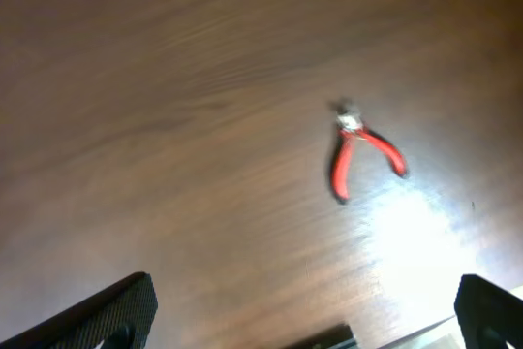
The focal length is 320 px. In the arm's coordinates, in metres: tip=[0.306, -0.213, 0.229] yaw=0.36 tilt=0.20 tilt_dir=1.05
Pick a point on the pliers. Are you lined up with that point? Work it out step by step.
Pliers: pixel (353, 130)
Spot straight below the gripper: (266, 139)
Error right in the image ≈ 0.089 m
Error up in the image ≈ 0.009 m
Image right, in the arm's axes = (cos(yaw), sin(yaw)) = (cos(0.36), sin(0.36)) = (0.936, 0.352)
Image up, in the arm's axes = (-sin(yaw), cos(yaw)) = (-0.352, 0.936)
Move = error right × image right + error up × image up = 0.089 × (0.936, 0.352) + 0.009 × (-0.352, 0.936) = (0.080, 0.040) m
Goal = tip + move = (0.306, -0.213) + (0.080, 0.040) = (0.386, -0.173) m
Length of the move = √(0.080² + 0.040²) = 0.089 m
Lined up (within 0.02 m)? 0.089 ≥ 0.02, so no
